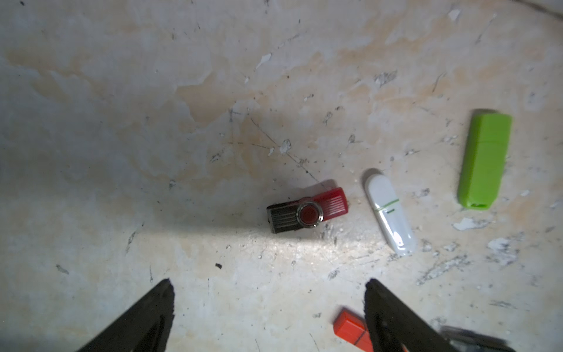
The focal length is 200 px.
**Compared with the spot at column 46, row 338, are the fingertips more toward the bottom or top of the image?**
top

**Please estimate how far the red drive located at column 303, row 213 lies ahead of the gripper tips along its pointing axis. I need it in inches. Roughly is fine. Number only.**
2

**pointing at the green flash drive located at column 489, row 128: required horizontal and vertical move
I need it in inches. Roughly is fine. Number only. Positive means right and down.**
(5, -2)

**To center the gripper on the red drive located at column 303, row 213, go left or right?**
right

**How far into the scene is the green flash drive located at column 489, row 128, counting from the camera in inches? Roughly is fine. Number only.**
5

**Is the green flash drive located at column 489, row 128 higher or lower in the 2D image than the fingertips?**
higher

